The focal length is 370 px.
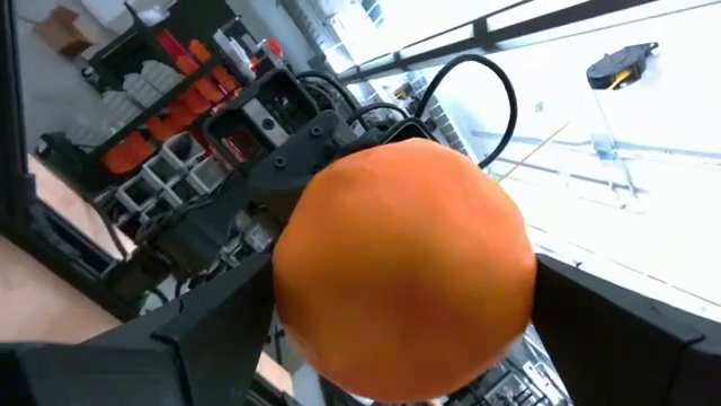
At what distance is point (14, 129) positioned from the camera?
38.5 cm

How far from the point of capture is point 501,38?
2.564 metres

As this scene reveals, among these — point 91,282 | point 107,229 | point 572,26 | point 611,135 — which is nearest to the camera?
point 91,282

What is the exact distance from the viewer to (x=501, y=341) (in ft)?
0.287

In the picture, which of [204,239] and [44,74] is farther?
[44,74]

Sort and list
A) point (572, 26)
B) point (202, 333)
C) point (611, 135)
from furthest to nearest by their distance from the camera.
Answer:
point (611, 135) > point (572, 26) > point (202, 333)

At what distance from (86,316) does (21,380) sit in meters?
0.492

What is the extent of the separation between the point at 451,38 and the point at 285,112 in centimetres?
332.0

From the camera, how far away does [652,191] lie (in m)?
3.172

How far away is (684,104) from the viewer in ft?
8.034

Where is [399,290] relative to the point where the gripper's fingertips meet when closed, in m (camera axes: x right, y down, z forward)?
(-0.002, 0.001, -0.026)

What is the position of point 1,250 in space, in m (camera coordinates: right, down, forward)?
(-0.386, 0.050, 0.388)

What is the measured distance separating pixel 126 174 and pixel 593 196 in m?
4.208

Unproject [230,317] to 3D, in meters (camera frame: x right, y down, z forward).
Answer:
(-0.028, 0.024, 0.077)

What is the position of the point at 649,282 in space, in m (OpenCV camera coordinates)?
(2.887, 0.784, 3.637)

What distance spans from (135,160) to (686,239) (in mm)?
4326

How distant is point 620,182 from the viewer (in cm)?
334.9

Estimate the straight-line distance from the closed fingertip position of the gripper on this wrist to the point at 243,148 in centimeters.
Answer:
12.8

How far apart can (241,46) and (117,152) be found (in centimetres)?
100.6

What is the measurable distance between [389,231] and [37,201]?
511mm

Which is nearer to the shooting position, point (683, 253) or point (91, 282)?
point (91, 282)

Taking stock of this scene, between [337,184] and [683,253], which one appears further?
[683,253]

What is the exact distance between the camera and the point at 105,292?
0.446 metres

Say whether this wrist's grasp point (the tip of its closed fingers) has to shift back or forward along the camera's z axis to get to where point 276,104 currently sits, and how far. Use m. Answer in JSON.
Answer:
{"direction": "forward", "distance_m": 0.093}

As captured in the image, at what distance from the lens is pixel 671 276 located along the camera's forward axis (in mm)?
3475

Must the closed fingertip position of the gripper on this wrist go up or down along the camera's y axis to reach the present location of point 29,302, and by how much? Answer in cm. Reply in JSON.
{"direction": "down", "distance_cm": 8.2}

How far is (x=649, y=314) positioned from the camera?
6.7 centimetres
